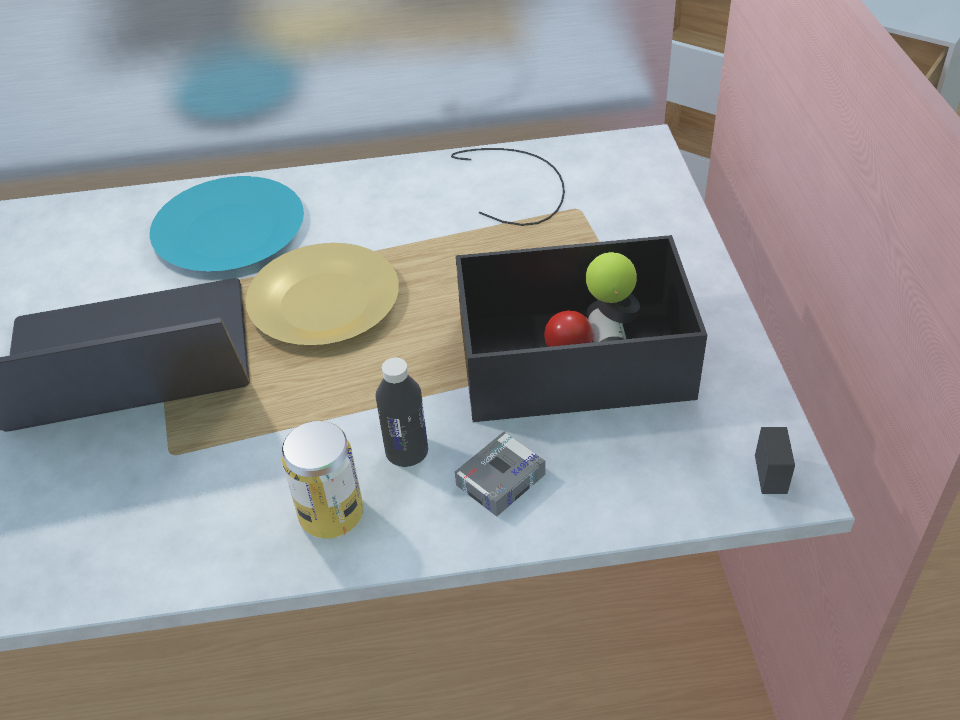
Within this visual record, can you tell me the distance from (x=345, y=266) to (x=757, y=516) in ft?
2.364

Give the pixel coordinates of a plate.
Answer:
(322,293)

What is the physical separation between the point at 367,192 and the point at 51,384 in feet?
2.112

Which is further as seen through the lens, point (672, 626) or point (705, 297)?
point (672, 626)

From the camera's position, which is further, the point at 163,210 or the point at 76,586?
the point at 163,210

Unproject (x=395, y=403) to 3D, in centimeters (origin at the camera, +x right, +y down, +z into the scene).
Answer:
(-10.1, 5.2, 124.6)

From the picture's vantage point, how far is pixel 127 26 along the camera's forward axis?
5.381 feet

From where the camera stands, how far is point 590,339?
141.1 cm

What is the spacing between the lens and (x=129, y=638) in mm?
2139

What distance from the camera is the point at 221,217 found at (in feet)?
5.592

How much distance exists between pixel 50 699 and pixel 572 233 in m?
1.379

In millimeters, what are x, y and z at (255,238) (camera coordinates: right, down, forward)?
(-358, -194, 1661)

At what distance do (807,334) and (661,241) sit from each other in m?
0.297

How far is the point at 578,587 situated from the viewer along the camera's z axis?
2175 mm

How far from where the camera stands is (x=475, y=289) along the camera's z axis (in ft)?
4.811

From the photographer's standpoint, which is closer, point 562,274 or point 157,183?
point 562,274

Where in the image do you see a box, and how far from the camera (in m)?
(774, 460), 1.234 m

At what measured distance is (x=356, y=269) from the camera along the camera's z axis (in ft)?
5.213

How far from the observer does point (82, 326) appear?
1522 millimetres
